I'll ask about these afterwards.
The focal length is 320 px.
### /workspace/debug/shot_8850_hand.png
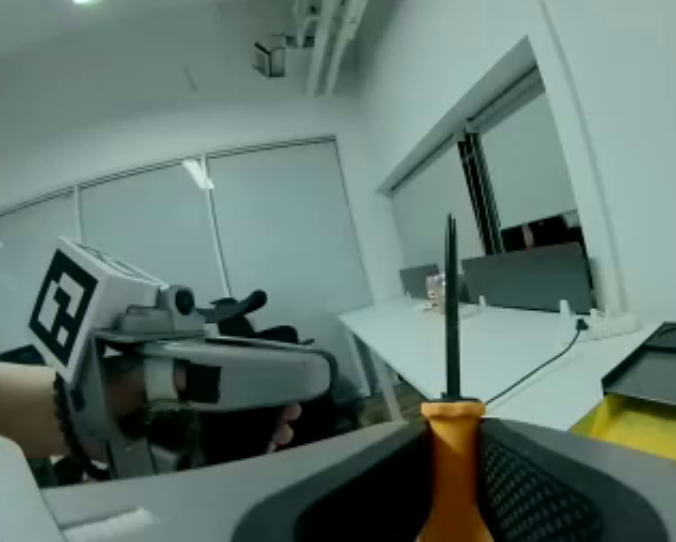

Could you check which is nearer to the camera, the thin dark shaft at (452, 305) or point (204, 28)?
the thin dark shaft at (452, 305)

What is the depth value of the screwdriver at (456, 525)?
9cm

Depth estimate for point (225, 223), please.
287cm

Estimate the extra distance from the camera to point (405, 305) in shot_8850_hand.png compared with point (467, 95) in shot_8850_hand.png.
95cm

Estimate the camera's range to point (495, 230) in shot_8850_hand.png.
160cm

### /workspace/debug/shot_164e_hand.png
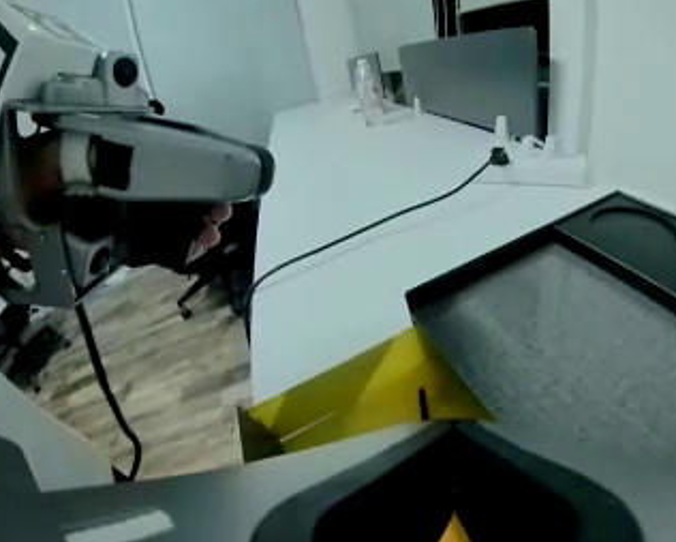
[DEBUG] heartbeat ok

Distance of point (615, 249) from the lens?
18cm

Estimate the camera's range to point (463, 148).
68cm

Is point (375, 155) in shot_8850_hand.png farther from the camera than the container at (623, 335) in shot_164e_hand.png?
yes

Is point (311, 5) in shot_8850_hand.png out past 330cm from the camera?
no

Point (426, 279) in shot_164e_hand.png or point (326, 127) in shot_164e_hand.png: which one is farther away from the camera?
point (326, 127) in shot_164e_hand.png

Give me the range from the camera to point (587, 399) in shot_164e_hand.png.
13cm

